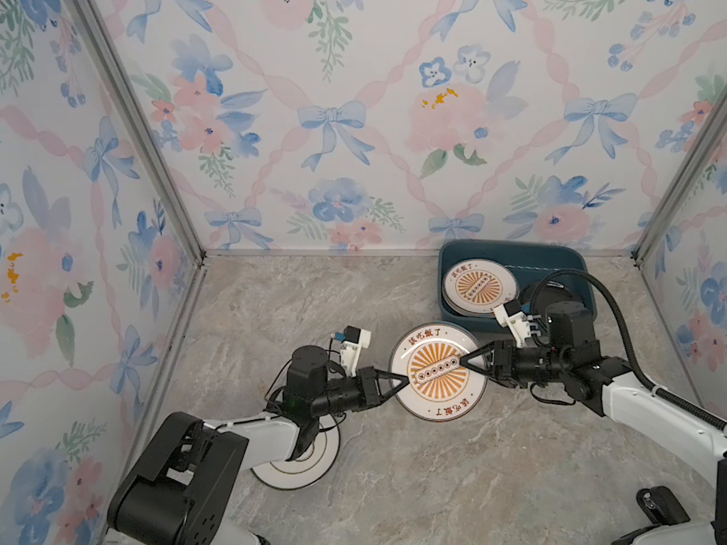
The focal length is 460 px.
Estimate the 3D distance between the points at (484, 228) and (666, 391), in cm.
72.6
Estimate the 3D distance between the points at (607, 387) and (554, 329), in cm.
12.3
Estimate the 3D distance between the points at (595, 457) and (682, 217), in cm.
62.7
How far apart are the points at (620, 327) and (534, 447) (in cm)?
36.9
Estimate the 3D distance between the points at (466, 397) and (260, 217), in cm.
70.4
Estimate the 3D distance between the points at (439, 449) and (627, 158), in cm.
77.1
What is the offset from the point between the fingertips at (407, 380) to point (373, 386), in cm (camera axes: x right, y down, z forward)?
-5.8, 0.0, -6.4
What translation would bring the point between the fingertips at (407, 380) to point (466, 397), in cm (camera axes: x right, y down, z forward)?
10.6, 2.7, -1.9
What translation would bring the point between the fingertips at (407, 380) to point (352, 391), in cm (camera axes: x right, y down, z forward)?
-9.2, 0.6, -6.9
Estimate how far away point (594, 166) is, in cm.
107.3
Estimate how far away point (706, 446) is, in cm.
48.5
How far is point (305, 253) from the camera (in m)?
1.24
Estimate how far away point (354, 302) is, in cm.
113.0
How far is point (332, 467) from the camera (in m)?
0.87
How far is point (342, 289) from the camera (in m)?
1.15
